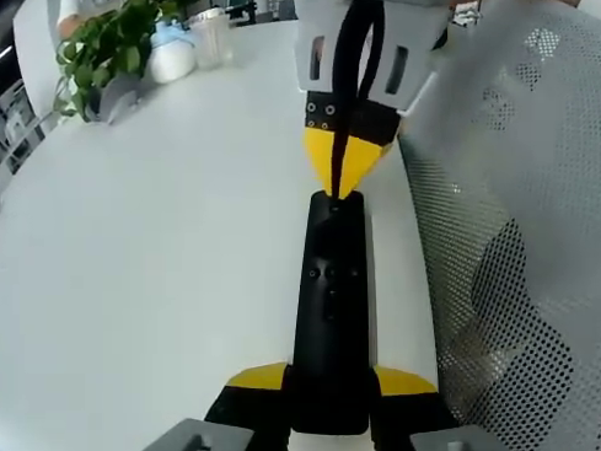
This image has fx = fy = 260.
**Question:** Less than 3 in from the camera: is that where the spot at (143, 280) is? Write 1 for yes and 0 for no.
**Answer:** 0

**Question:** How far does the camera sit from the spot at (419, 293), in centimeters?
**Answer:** 14.0 cm.

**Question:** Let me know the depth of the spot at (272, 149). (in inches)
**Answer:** 9.5 in.

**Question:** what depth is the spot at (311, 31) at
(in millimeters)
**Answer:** 114 mm.

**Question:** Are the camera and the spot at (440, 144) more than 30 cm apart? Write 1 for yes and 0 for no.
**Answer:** 0

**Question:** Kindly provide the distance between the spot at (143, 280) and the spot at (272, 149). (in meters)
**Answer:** 0.163 m.

